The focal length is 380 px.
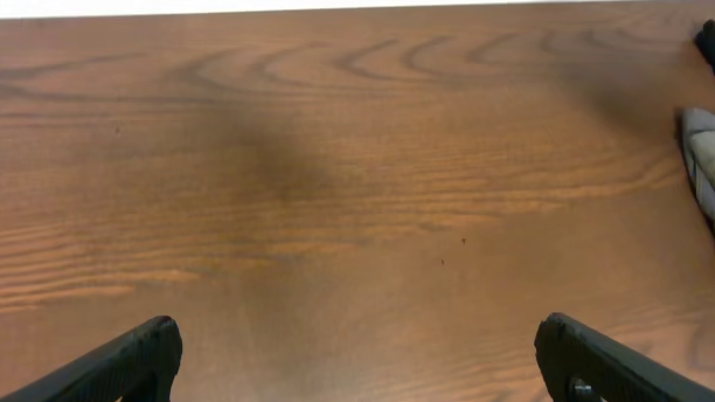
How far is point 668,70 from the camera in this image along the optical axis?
2.051 ft

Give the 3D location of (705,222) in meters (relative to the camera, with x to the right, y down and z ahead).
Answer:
(0.482, 0.030, 0.517)

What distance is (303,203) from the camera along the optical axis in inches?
16.82

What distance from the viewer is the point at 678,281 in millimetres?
474

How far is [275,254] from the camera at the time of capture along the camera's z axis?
401 mm

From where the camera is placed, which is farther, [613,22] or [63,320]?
[613,22]

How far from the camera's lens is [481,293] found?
424 mm

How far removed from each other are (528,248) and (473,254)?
7.3 centimetres

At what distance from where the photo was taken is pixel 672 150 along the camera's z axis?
1.831ft

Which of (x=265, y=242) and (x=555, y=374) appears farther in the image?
(x=265, y=242)

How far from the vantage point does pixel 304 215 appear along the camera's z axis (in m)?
0.42

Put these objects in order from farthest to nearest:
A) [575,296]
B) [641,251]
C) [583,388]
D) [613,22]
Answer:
[613,22] → [641,251] → [575,296] → [583,388]

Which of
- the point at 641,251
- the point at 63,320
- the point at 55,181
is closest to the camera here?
the point at 63,320

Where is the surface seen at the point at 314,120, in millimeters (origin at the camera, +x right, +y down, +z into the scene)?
(-53, -99, 470)

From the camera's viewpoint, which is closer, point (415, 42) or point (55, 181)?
point (55, 181)

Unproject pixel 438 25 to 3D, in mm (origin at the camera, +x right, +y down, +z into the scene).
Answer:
(123, -266, 570)

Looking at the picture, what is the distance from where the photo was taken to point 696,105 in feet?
1.98

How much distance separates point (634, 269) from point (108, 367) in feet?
1.85

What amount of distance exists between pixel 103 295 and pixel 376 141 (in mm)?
332

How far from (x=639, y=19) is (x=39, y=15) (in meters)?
0.92

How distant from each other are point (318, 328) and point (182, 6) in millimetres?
438

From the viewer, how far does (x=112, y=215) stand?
0.39 meters

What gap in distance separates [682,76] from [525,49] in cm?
29.0
